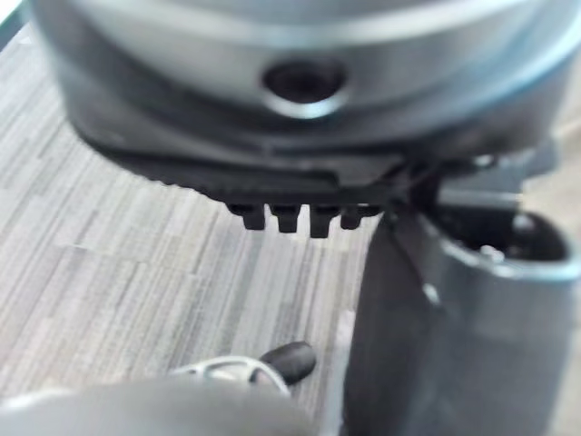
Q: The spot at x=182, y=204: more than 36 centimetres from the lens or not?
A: yes
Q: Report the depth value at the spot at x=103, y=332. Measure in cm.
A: 55.9
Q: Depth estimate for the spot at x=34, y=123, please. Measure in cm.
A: 68.2
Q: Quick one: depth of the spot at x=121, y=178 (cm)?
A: 64.9
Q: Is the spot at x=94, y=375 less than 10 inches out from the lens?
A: no
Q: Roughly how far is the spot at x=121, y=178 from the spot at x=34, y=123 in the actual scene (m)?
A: 0.299
